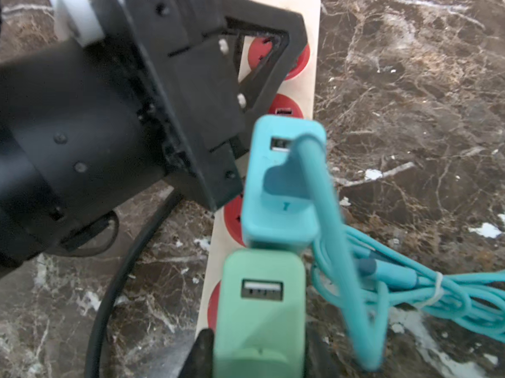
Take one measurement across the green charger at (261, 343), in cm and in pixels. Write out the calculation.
Real size ≈ 2.5 cm
Opposite edges: (214, 341), (305, 345)
Apparent size = √((305 − 214)² + (345 − 341)²) = 91 px
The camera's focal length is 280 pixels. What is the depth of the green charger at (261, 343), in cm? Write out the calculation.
Depth = focal length × real size ÷ apparent size = 280 × 2.5 ÷ 91 = 7.7 cm
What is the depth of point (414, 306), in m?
0.140
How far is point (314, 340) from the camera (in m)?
0.086
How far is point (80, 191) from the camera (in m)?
0.088
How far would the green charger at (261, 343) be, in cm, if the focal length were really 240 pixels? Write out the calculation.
Depth = focal length × real size ÷ apparent size = 240 × 2.5 ÷ 91 = 6.6 cm
